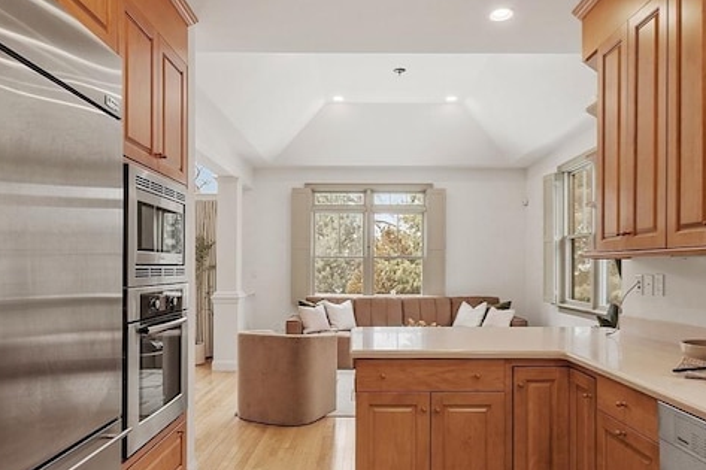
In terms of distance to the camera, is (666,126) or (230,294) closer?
(666,126)

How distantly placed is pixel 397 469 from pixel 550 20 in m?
2.46

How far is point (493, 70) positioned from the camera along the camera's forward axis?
5258mm

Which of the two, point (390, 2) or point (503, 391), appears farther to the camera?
point (390, 2)

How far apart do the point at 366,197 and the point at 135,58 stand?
5.18 metres

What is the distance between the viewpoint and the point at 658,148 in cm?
204

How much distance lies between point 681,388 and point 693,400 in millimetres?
144

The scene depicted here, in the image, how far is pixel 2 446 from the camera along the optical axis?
128cm

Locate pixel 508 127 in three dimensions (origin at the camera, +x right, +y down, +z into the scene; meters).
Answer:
(1.77, -1.21, 6.11)

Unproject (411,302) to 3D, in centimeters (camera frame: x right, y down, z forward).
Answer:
(76, 87, 696)

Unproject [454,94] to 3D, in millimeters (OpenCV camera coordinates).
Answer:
(1200, -1641, 6376)

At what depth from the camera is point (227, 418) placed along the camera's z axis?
4.40 meters

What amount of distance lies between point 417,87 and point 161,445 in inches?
187

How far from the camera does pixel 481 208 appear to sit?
7320 mm

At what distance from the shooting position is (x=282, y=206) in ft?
24.5

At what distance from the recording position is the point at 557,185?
6.06m

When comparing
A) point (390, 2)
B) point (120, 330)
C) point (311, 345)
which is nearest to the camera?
point (120, 330)

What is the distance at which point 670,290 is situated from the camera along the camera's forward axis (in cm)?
252

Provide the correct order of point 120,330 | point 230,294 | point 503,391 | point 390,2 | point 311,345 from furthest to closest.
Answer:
point 230,294 → point 311,345 → point 390,2 → point 503,391 → point 120,330

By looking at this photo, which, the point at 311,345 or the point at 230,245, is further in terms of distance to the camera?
the point at 230,245

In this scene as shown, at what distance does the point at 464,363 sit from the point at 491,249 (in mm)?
5157

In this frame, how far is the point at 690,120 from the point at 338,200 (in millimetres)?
5854

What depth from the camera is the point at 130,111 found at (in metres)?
2.31
